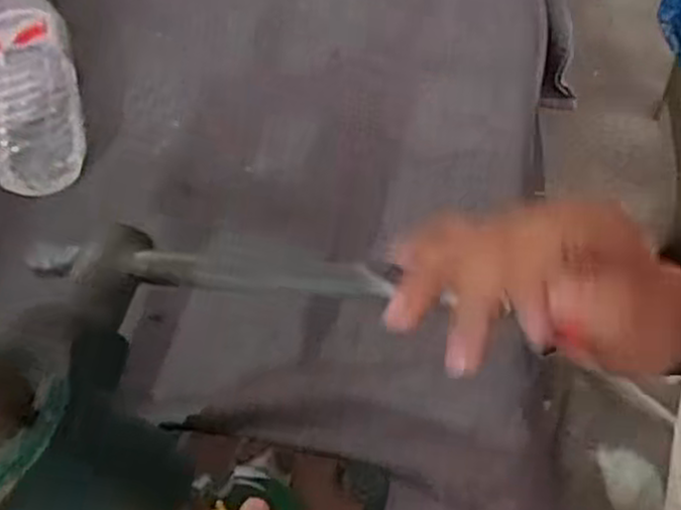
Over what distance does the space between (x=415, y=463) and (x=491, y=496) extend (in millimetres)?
49

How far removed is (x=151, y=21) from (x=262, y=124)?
0.546 feet

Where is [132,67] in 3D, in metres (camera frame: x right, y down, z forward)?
(-0.173, -0.164, 0.694)

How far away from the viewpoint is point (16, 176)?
62.7 cm

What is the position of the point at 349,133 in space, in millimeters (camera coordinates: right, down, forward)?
(9, -93, 588)

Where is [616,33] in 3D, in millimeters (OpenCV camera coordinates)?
(572, -458, 1498)

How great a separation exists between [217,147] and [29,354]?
370mm

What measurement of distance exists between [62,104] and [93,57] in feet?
0.303

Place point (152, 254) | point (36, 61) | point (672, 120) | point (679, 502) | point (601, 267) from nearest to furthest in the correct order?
point (601, 267) → point (152, 254) → point (679, 502) → point (36, 61) → point (672, 120)

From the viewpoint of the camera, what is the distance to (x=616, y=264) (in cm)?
26.3

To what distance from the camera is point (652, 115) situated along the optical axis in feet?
4.613

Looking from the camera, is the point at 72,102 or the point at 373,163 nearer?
the point at 373,163

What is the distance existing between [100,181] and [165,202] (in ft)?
0.230

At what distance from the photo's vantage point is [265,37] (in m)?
0.659

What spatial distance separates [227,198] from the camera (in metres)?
0.612

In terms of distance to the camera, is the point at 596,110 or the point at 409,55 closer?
the point at 409,55

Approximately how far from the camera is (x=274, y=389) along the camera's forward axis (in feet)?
1.691

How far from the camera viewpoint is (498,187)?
22.81 inches

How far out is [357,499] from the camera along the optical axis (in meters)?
0.457

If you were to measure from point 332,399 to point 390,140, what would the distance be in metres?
0.199

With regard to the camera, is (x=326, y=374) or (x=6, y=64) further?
(x=6, y=64)

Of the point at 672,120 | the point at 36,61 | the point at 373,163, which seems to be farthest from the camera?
the point at 672,120

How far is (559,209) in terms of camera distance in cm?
27.9
